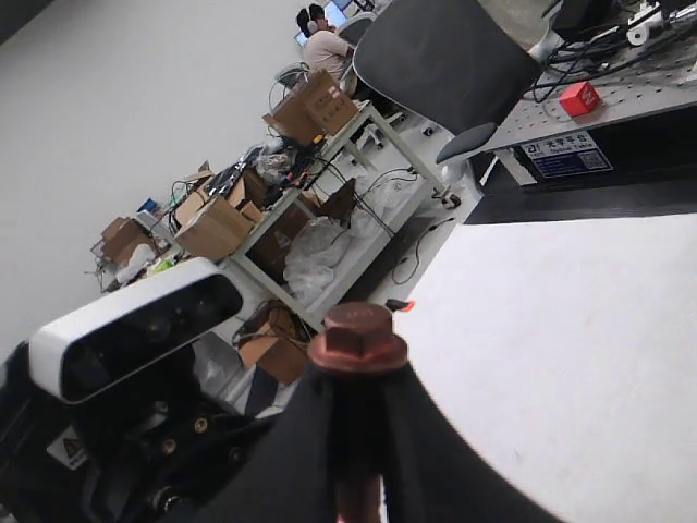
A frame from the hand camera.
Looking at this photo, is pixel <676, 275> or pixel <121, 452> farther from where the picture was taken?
Pixel <676, 275>.
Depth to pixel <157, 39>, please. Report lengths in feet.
10.7 feet.
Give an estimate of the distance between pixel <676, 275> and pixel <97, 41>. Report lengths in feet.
11.3 feet.
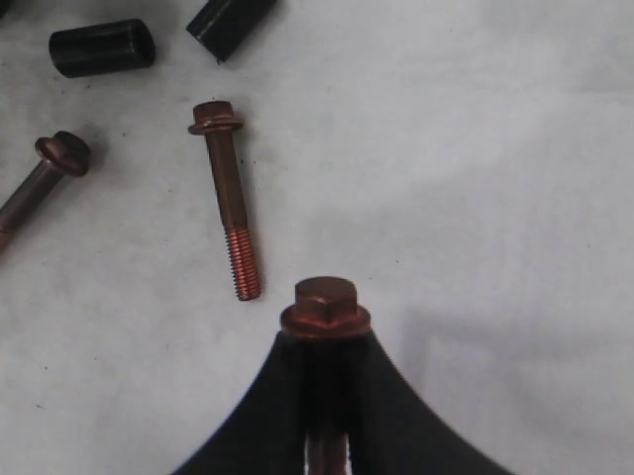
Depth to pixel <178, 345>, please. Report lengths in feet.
0.6 feet.
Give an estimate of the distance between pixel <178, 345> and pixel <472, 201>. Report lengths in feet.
0.4 feet.
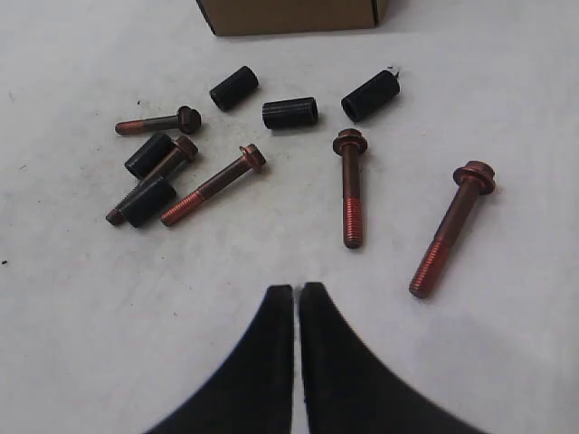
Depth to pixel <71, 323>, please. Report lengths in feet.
0.8 feet.
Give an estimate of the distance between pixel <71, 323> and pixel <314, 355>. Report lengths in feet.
0.7 feet.
